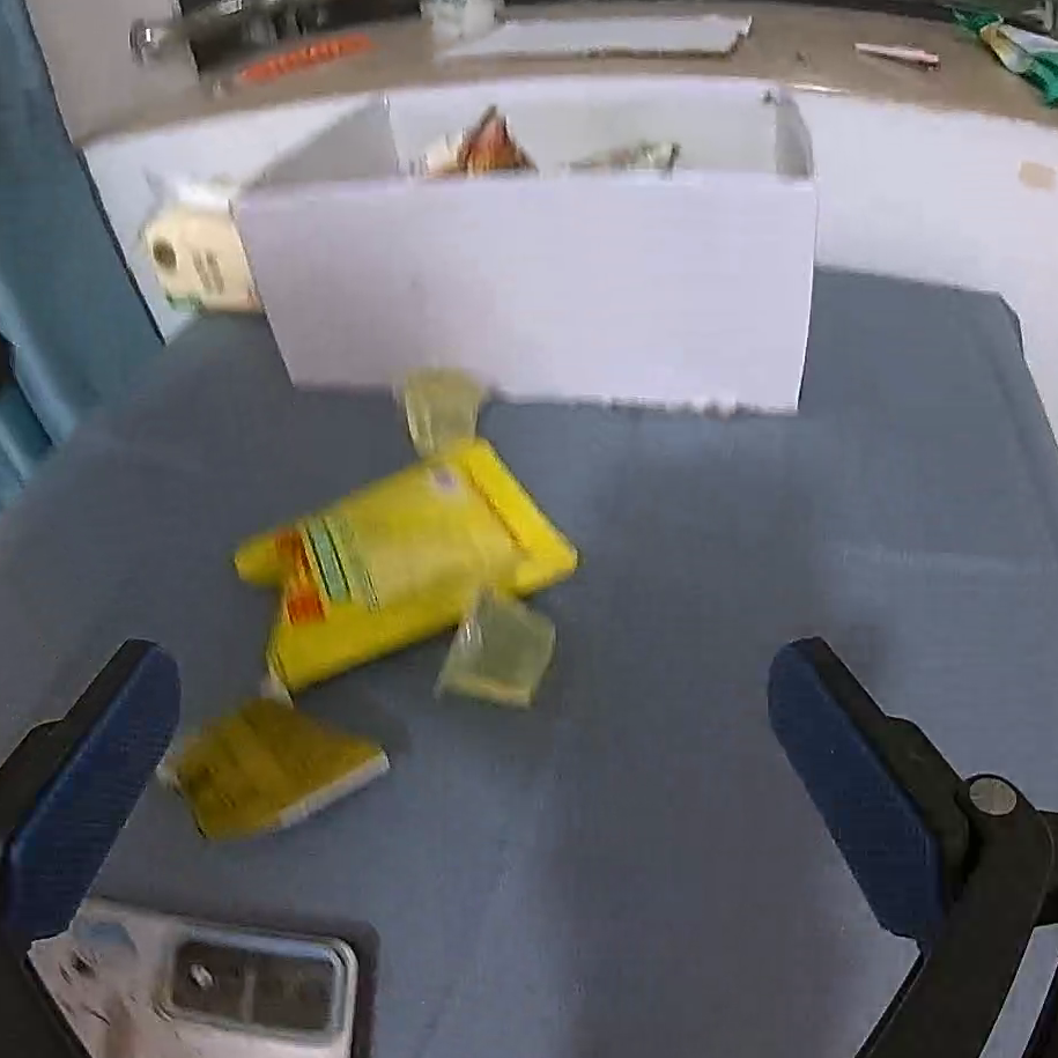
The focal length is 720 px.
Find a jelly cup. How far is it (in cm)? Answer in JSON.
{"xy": [438, 402], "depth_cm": 33.9}
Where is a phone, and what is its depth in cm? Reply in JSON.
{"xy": [238, 998], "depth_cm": 15.3}
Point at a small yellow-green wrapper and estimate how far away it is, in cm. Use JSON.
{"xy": [273, 766], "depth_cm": 20.0}
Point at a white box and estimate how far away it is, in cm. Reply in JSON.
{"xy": [539, 290], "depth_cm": 32.0}
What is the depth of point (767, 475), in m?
0.296
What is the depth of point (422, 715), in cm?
23.7
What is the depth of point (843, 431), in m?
0.308
